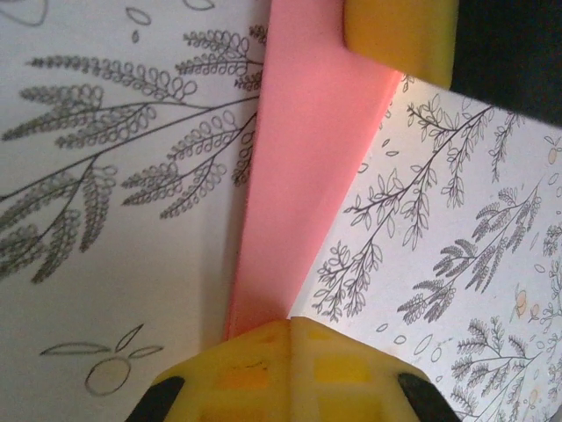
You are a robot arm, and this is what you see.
(1) Which of these is closer to the viewer: the spot at pixel (x=410, y=105) or the spot at pixel (x=136, y=355)?
Solution: the spot at pixel (x=136, y=355)
(2) Guess how far the spot at pixel (x=226, y=13) is from the lens. (in millimeters)
Solution: ~76 mm
(3) what's the gap in depth from the spot at pixel (x=334, y=371) to the spot at pixel (x=390, y=243)
(in millimeters)
Solution: ~42 mm
(4) I need the actual distance from the spot at pixel (x=136, y=355) to the spot at pixel (x=60, y=212), not the on-screen one. (in millimeters)
Solution: ~35 mm
(5) What's the depth of the spot at pixel (x=60, y=212) in this frame, in millimeters?
Solution: ~64 mm
